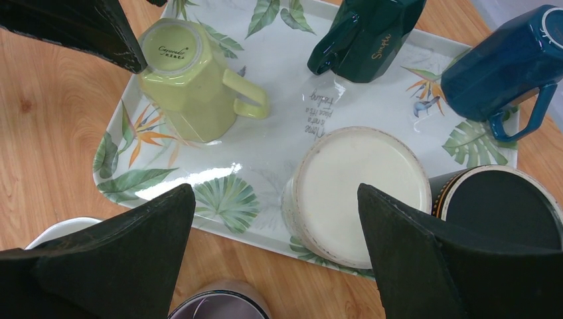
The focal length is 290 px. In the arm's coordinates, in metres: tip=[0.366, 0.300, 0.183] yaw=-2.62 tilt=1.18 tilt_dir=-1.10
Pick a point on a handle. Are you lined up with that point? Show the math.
Handle: pixel (323, 56)
Spot straight below the gripper: (256, 219)
Error right in the picture ~ 0.064 m
Error up in the picture ~ 0.164 m
Picture right, in the arm's axes = (cos(yaw), sin(yaw)) = (cos(-2.62), sin(-2.62)) = (-0.867, -0.498)
Picture up, in the arm's axes = (-sin(yaw), cos(yaw)) = (0.498, -0.867)
Move = error right * picture right + error up * picture up = 0.064 * (-0.867, -0.498) + 0.164 * (0.498, -0.867) = (0.026, -0.174) m
New position = tip + move = (0.366, 0.300) + (0.026, -0.174) = (0.392, 0.126) m
Length of the move = sqrt(0.026**2 + (-0.174)**2) = 0.176 m
Lined up (within 0.02 m)? 0.176 >= 0.02, so no
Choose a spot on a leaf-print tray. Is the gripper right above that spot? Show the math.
Leaf-print tray: pixel (237, 169)
Spot straight below the gripper: (256, 219)
Error right in the picture ~ -0.022 m
Error up in the picture ~ 0.053 m
Picture right, in the arm's axes = (cos(yaw), sin(yaw)) = (cos(-2.62), sin(-2.62)) = (-0.867, -0.498)
Picture up, in the arm's axes = (-sin(yaw), cos(yaw)) = (0.498, -0.867)
Move = error right * picture right + error up * picture up = -0.022 * (-0.867, -0.498) + 0.053 * (0.498, -0.867) = (0.045, -0.035) m
New position = tip + move = (0.366, 0.300) + (0.045, -0.035) = (0.411, 0.265) m
Length of the move = sqrt(0.045**2 + (-0.035)**2) = 0.057 m
Lined up (within 0.02 m)? 0.057 >= 0.02, so no
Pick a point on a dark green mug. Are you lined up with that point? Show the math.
Dark green mug: pixel (356, 50)
Spot straight below the gripper: (256, 219)
Error right in the picture ~ 0.099 m
Error up in the picture ~ 0.169 m
Picture right, in the arm's axes = (cos(yaw), sin(yaw)) = (cos(-2.62), sin(-2.62)) = (-0.867, -0.498)
Picture up, in the arm's axes = (-sin(yaw), cos(yaw)) = (0.498, -0.867)
Move = error right * picture right + error up * picture up = 0.099 * (-0.867, -0.498) + 0.169 * (0.498, -0.867) = (-0.002, -0.196) m
New position = tip + move = (0.366, 0.300) + (-0.002, -0.196) = (0.364, 0.104) m
Length of the move = sqrt((-0.002)**2 + (-0.196)**2) = 0.196 m
Lined up (within 0.02 m)? 0.196 >= 0.02, so no
